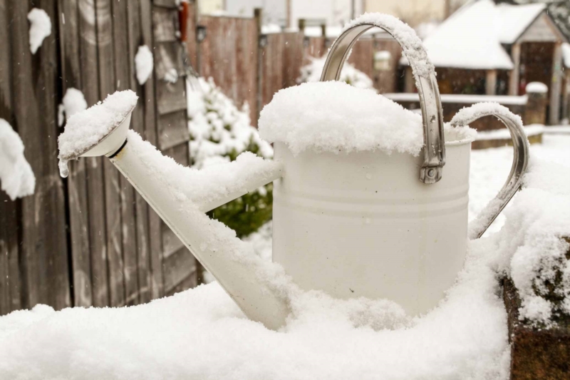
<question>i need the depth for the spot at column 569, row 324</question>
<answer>70.9 cm</answer>
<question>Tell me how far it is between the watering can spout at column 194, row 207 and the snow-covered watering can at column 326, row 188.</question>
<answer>12.6 cm</answer>
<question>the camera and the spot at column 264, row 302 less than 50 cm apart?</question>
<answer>No</answer>
